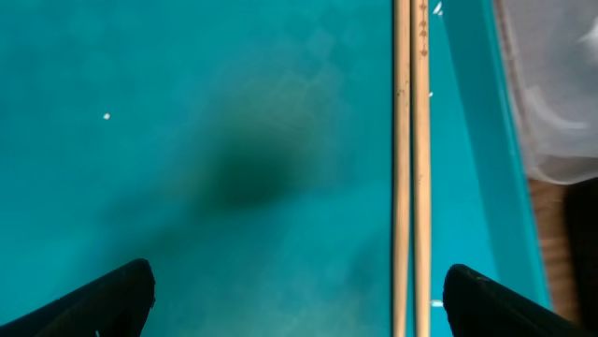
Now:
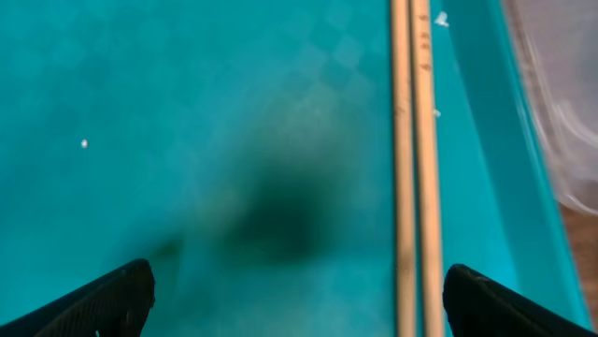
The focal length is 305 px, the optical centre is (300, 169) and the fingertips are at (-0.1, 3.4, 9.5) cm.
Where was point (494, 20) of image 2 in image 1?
[484, 13]
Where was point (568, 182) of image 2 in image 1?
[535, 156]
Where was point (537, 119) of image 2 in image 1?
[513, 101]
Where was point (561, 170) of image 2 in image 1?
[529, 146]
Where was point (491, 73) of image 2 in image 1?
[478, 60]
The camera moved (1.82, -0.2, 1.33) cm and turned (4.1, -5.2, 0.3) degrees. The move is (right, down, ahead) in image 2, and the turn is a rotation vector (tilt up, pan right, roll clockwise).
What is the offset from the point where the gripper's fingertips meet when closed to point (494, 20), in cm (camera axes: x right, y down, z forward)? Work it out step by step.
Match in image 1: (484, 13)
Lens distortion: small
Without the rotation = (484, 13) rotated by (-4.1, 5.2, -0.3) degrees = (516, 30)
Shift in x = 516 - 494 = 22 px
Pixels from centre = 516 - 300 = 216 px
Depth = (focal length · move right - pixels from centre · move ahead) / shift = (305 · 1.82 - 216 · 1.33) / 22 = (555.1 - 287.28) / 22 = 267.82 / 22 = 12.2 cm
Right of the camera ≈ 7.9 cm
Down from the camera ≈ -6.1 cm
Offset = (right, down, depth) - fingertips = (7.9, -6.1, 12.2) - (-0.1, 3.4, 9.5) = (8.0, -9.5, 2.7) cm
Between the fingers? no
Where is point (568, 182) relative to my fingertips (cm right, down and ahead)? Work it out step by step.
Match in image 1: (535, 156)
Lens distortion: small
Without the rotation = (535, 156) rotated by (-4.1, 5.2, -0.3) degrees = (582, 176)
Shift in x = 582 - 568 = 14 px
Pixels from centre = 582 - 300 = 282 px
Depth = (focal length · move right - pixels from centre · move ahead) / shift = (305 · 1.82 - 282 · 1.33) / 14 = (555.1 - 375.06) / 14 = 180.04 / 14 = 12.9 cm
Right of the camera ≈ 11.5 cm
Down from the camera ≈ 0.5 cm
Offset = (right, down, depth) - fingertips = (11.5, 0.5, 12.9) - (-0.1, 3.4, 9.5) = (11.6, -2.9, 3.4) cm
Between the fingers? no
